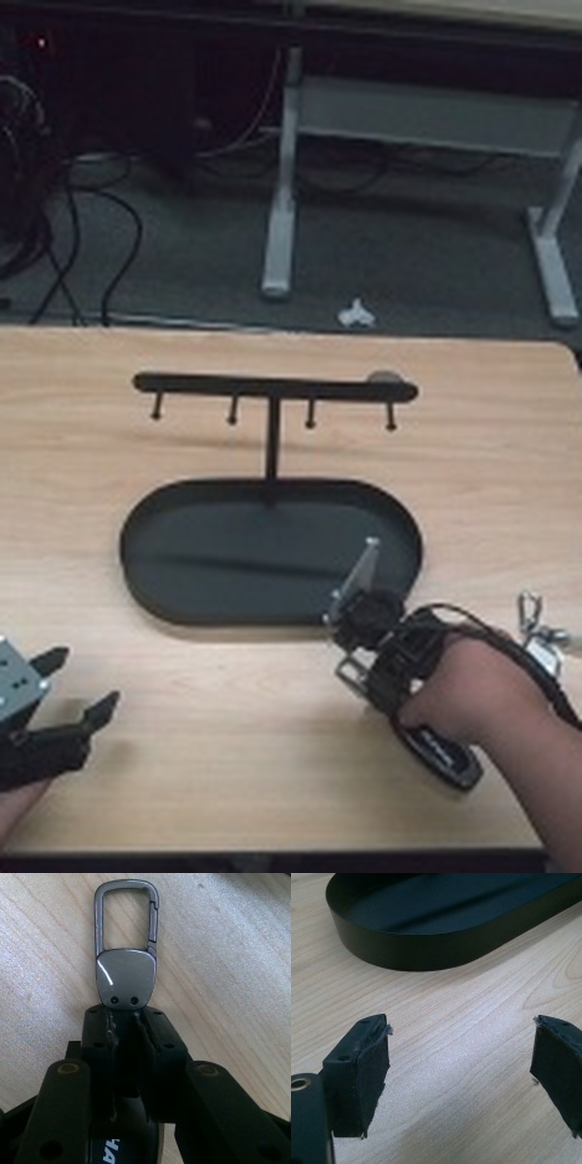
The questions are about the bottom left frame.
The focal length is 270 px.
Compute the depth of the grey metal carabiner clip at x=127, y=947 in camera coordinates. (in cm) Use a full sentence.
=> The estimated depth of the grey metal carabiner clip at x=127, y=947 from the camera is 9.0 centimeters.
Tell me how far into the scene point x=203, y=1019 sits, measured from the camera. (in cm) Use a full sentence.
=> Relative to the camera, point x=203, y=1019 sits at a depth of 11.1 centimeters.
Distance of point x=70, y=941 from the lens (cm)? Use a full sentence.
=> Point x=70, y=941 appears at a camera distance of 9.4 centimeters.
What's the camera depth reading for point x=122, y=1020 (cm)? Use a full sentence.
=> In this image, the depth of point x=122, y=1020 is roughly 8.7 centimeters.
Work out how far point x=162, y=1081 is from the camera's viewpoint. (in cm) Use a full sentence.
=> The range from the camera to point x=162, y=1081 is 7.6 centimeters.
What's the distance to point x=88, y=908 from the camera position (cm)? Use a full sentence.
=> In this image, the depth of point x=88, y=908 is roughly 9.1 centimeters.
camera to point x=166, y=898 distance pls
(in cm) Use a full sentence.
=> The distance between the lens and point x=166, y=898 is 9.5 centimeters.
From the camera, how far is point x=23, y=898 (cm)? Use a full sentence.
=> The camera is separated from point x=23, y=898 by 8.7 centimeters.
